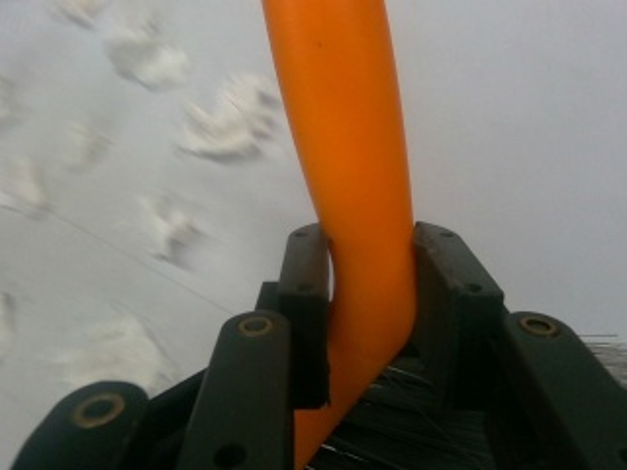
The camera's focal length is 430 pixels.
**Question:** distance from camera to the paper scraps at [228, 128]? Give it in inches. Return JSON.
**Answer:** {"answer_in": 9.0}

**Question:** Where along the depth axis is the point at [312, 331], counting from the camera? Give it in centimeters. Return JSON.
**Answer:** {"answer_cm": 7.8}

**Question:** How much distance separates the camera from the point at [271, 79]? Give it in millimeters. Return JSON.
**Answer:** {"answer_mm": 233}

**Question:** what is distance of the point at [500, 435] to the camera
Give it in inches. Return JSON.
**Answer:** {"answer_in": 2.8}

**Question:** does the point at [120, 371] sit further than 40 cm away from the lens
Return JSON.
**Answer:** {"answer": false}

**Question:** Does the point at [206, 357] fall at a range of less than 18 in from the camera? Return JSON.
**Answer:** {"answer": true}

